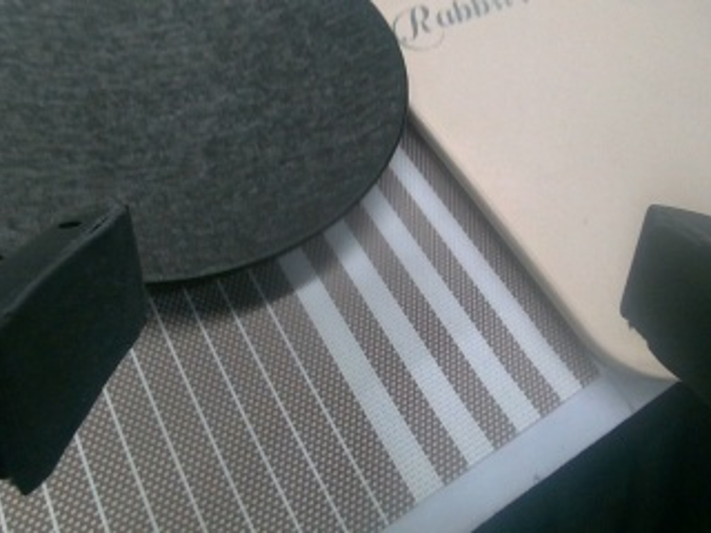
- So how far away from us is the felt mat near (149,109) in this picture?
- 21 cm
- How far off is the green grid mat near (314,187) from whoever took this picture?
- I don't see any green grid mat in this image.
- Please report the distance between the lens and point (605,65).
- 27 cm
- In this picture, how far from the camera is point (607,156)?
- 24 cm
